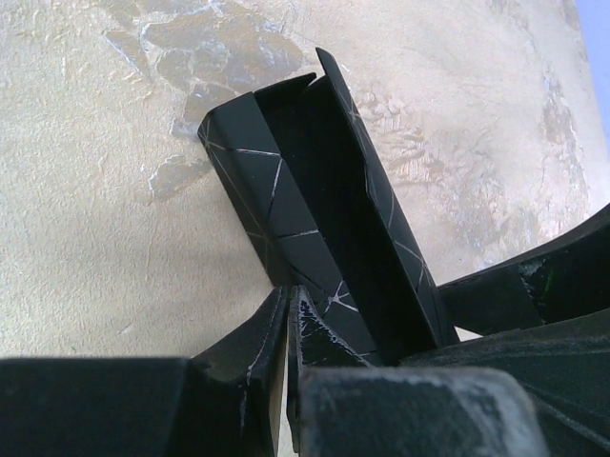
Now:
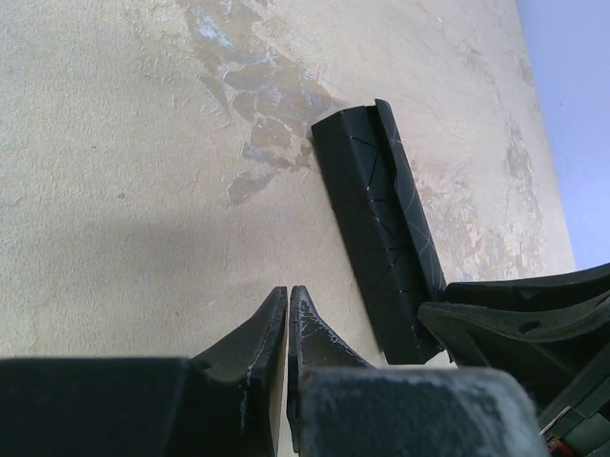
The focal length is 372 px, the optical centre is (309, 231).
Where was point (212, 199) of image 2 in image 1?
[126, 195]
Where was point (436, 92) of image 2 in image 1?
[450, 42]
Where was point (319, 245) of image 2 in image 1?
hidden
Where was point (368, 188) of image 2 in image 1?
moved
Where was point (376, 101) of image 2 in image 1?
moved
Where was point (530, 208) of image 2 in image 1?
[572, 179]
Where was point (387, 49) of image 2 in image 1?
out of view
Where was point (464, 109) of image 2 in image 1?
[488, 61]
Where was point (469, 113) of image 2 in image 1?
[494, 67]
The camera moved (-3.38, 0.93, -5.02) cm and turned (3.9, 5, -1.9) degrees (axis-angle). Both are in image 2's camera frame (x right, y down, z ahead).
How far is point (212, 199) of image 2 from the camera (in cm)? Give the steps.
Match in image 1: (126, 195)
Lens distortion: small
Corrected for the turn = (126, 195) rotated by (-3.9, -5, 1.9) degrees = (86, 212)
Parallax in x = 86 - 212 = -126 px
Pixels from centre = 86 - 309 = -223 px
Depth = (focal length * move right - pixels from centre * move ahead) / parallax = (372 * (-3.38) - (-223) * (-5.02)) / (-126) = (-1257.36 - 1119.46) / (-126) = -2376.82 / (-126) = 18.9 cm
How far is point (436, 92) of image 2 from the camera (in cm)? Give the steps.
Match in image 1: (450, 42)
Lens distortion: small
Corrected for the turn = (450, 42) rotated by (-3.9, -5, 1.9) degrees = (416, 82)
Parallax in x = 416 - 436 = -20 px
Pixels from centre = 416 - 309 = 107 px
Depth = (focal length * move right - pixels from centre * move ahead) / parallax = (372 * (-3.38) - 107 * (-5.02)) / (-20) = (-1257.36 - (-537.14)) / (-20) = -720.22 / (-20) = 36.0 cm
